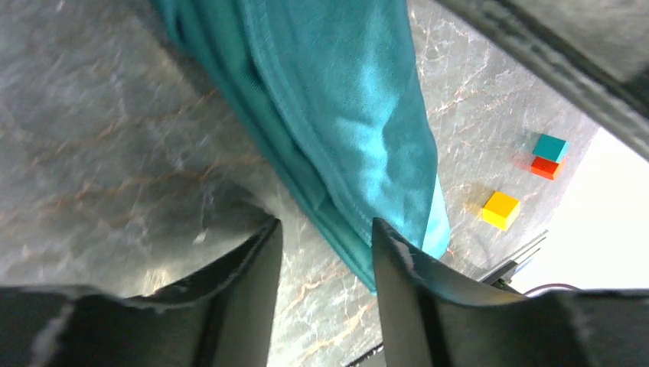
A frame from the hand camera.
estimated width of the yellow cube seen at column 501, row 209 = 1.2 inches
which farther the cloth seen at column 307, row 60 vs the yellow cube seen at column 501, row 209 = The yellow cube
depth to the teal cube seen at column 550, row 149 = 14.4 inches
